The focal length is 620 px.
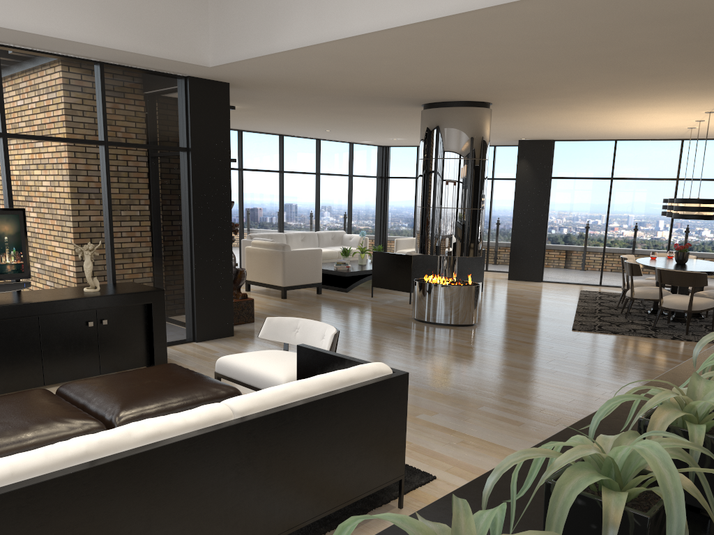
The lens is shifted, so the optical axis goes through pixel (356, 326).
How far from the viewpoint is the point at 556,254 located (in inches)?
479

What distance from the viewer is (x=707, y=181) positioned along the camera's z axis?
1095cm

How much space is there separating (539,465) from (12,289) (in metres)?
5.00

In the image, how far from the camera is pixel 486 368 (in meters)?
5.96

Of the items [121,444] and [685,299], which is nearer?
[121,444]

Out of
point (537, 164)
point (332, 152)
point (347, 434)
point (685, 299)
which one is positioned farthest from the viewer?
point (332, 152)

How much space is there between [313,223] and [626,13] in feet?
31.8

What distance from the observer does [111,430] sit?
213cm

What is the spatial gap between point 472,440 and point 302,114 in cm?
629

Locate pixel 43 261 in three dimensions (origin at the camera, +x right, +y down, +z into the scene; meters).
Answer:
(-2.81, -0.58, 5.52)

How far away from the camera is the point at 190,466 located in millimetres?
2235

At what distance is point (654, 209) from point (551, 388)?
24.8 ft

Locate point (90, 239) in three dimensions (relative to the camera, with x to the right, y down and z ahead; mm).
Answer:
(-2507, -820, 5786)

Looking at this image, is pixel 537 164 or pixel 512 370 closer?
pixel 512 370

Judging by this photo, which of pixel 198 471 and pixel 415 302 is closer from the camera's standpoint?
pixel 198 471

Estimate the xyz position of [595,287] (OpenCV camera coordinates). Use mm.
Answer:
(4564, -748, 11764)

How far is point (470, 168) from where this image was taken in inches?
293

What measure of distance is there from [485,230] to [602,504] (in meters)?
13.4

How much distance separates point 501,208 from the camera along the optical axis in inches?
533

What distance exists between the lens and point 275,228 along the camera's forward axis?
1235cm

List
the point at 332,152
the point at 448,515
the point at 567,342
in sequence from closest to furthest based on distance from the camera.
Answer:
the point at 448,515 → the point at 567,342 → the point at 332,152

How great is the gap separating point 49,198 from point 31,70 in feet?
3.51

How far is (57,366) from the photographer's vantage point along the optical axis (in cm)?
506
